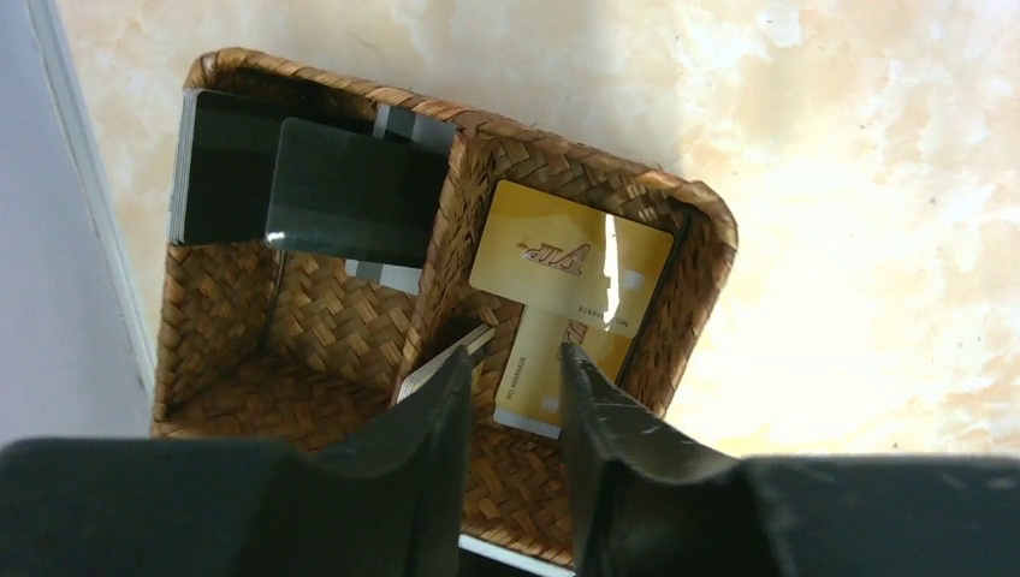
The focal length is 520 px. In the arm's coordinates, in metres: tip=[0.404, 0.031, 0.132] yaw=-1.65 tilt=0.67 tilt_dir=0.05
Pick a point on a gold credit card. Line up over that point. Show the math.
Gold credit card: pixel (568, 259)
Spot straight below the gripper: (542, 282)
Gap right in the image: about 0.013 m
Gap up in the image: about 0.011 m
Image right, in the arm's axes = (cos(yaw), sin(yaw)) = (cos(-1.65), sin(-1.65)) = (-0.079, -0.997)
Image up, in the arm's axes = (-sin(yaw), cos(yaw)) = (0.997, -0.079)
Move = gap right * image right + gap up * image up = 0.013 * (-0.079, -0.997) + 0.011 * (0.997, -0.079) = (0.010, -0.014) m
Target = tip + move = (0.404, 0.031) + (0.010, -0.014) = (0.414, 0.017) m
Distance to move = sqrt(0.010^2 + (-0.014)^2) = 0.017 m
Lined up before the move (within 0.02 m)? 0.017 < 0.02, so yes
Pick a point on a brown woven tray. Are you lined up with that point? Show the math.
Brown woven tray: pixel (298, 390)
Spot straight below the gripper: (542, 282)
Gap right in the image: about -0.124 m
Gap up in the image: about -0.057 m
Image right, in the arm's axes = (cos(yaw), sin(yaw)) = (cos(-1.65), sin(-1.65)) = (-0.079, -0.997)
Image up, in the arm's axes = (-sin(yaw), cos(yaw)) = (0.997, -0.079)
Move = gap right * image right + gap up * image up = -0.124 * (-0.079, -0.997) + (-0.057) * (0.997, -0.079) = (-0.047, 0.128) m
Target = tip + move = (0.404, 0.031) + (-0.047, 0.128) = (0.357, 0.159) m
Distance to move = sqrt((-0.047)^2 + 0.128^2) = 0.136 m
Lined up (within 0.02 m)? 0.136 >= 0.02, so no
